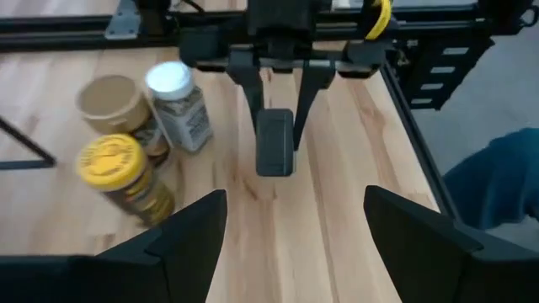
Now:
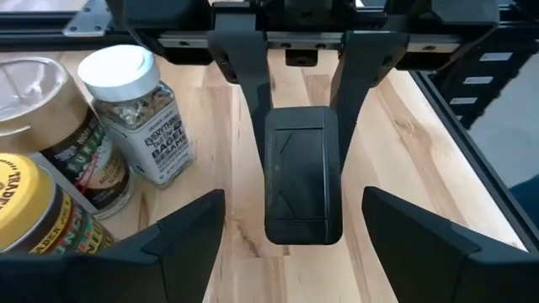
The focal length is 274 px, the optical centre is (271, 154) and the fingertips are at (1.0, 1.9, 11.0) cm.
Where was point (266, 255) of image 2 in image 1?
[261, 198]
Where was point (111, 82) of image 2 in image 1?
[167, 88]
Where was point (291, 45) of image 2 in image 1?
[274, 66]
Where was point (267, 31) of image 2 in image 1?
[260, 58]
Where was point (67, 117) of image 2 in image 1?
[142, 112]
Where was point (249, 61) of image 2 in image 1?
[249, 80]
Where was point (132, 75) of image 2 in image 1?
[179, 84]
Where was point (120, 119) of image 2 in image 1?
[171, 110]
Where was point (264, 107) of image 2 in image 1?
[257, 107]
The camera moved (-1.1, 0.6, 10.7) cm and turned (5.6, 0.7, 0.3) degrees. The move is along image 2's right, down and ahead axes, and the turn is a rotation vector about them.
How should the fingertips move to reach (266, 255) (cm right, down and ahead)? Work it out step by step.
Match in image 1: (261, 198)
Lens distortion: small
Corrected for the turn = (261, 198) rotated by (-5.6, -0.7, -0.3) degrees = (258, 226)
Parallax in y = 226 - 255 = -29 px
Pixels from centre = 226 - 154 = 72 px
Depth = (focal length * move down - pixels from centre * move ahead) / parallax = (274 * 0.6 - 72 * 10.7) / (-29) = (164.4 - 770.4) / (-29) = -606 / (-29) = 20.9 cm
Right of the camera = (x - centre x) * depth / focal length = (266 - 271) * 20.9 / 274 = -0.4 cm
Down from the camera = (y - centre y) * depth / focal length = (255 - 154) * 20.9 / 274 = 7.7 cm
Offset = (right, down, depth) - fingertips = (-0.4, 7.7, 20.9) - (1.0, 1.9, 11.0) = (-1.4, 5.8, 9.9) cm
Would closing now pinch that exact spot? no
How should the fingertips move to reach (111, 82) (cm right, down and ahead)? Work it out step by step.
Match in image 1: (167, 88)
Lens distortion: small
Corrected for the turn = (167, 88) rotated by (-5.6, -0.7, -0.3) degrees = (165, 116)
Parallax in x = 165 - 111 = 54 px
Pixels from centre = 165 - 271 = -106 px
Depth = (focal length * move right - pixels from centre * move ahead) / parallax = (274 * (-1.1) - (-106) * 10.7) / 54 = (-301.4 - (-1134.2)) / 54 = 832.8 / 54 = 15.4 cm
Right of the camera = (x - centre x) * depth / focal length = (111 - 271) * 15.4 / 274 = -9.0 cm
Down from the camera = (y - centre y) * depth / focal length = (82 - 154) * 15.4 / 274 = -4.0 cm
Offset = (right, down, depth) - fingertips = (-9.0, -4.0, 15.4) - (1.0, 1.9, 11.0) = (-10.0, -5.9, 4.4) cm
Would closing now pinch that exact spot? no
